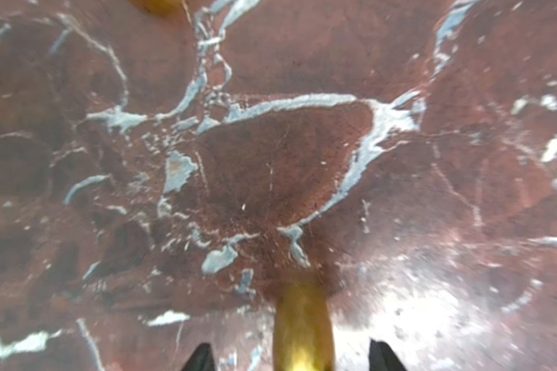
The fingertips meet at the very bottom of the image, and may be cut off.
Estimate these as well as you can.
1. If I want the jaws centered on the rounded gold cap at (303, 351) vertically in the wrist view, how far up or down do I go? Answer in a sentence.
The gripper's vertical error to the rounded gold cap at (303, 351), expressed in its own frame, is 5 mm up.
